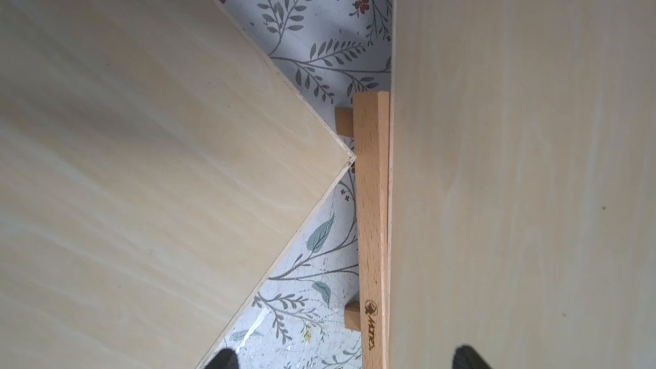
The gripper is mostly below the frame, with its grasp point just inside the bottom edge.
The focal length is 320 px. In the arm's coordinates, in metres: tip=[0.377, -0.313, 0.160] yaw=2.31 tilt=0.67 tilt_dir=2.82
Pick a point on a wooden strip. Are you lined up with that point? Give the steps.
Wooden strip: at (370, 102)
Spot straight below the gripper: (250, 265)
Error right in the image ≈ 0.073 m
Error up in the image ≈ 0.078 m
Image right, in the arm's axes = (cos(yaw), sin(yaw)) = (cos(2.31), sin(2.31)) = (-0.674, 0.739)
Image up, in the arm's axes = (-sin(yaw), cos(yaw)) = (-0.739, -0.674)
Move = error right × image right + error up × image up = 0.073 × (-0.674, 0.739) + 0.078 × (-0.739, -0.674) = (-0.107, 0.001) m
Target = tip + move = (0.377, -0.313) + (-0.107, 0.001) = (0.270, -0.312) m
Distance to move = √((-0.107)² + 0.001²) = 0.107 m
Lined up (within 0.02 m)? 0.107 ≥ 0.02, so no
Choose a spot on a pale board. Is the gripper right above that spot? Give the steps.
Pale board: at (595, 98)
Spot straight below the gripper: (250, 265)
Error right in the image ≈ 0.117 m
Error up in the image ≈ 0.076 m
Image right, in the arm's axes = (cos(yaw), sin(yaw)) = (cos(2.31), sin(2.31)) = (-0.674, 0.739)
Image up, in the arm's axes = (-sin(yaw), cos(yaw)) = (-0.739, -0.674)
Move = error right × image right + error up × image up = 0.117 × (-0.674, 0.739) + 0.076 × (-0.739, -0.674) = (-0.135, 0.035) m
Target = tip + move = (0.377, -0.313) + (-0.135, 0.035) = (0.242, -0.278) m
Distance to move = √((-0.135)² + 0.035²) = 0.139 m
Lined up (within 0.02 m)? 0.139 ≥ 0.02, so no
